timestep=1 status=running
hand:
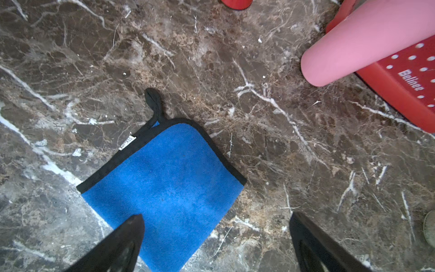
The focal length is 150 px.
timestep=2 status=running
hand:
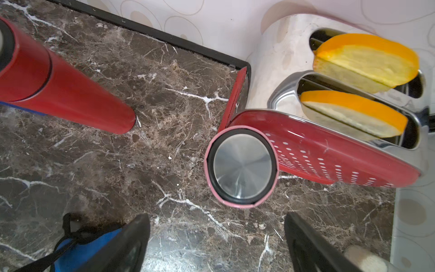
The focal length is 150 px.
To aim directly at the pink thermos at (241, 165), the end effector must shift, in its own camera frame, up.
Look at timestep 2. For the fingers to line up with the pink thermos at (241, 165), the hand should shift 0.8 inches right.
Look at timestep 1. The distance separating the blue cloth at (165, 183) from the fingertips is 4.7 inches.
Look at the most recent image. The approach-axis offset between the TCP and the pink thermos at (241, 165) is 1.6 inches.
